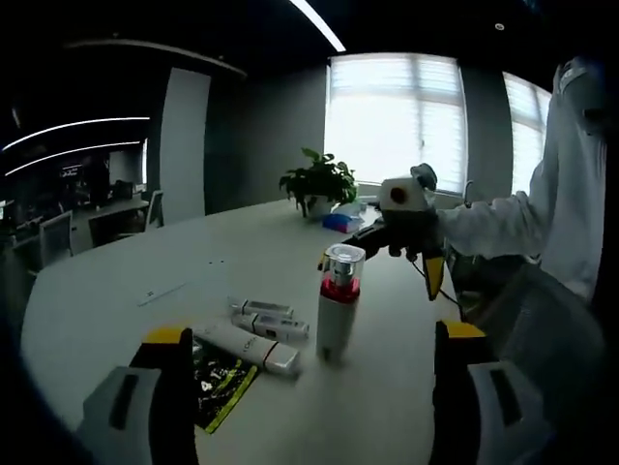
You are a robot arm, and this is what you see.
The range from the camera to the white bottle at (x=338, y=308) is 20 cm.
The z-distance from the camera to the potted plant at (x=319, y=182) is 98 cm.
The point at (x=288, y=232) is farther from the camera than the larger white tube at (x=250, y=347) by 58 cm.
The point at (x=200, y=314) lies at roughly 31 cm from the camera.
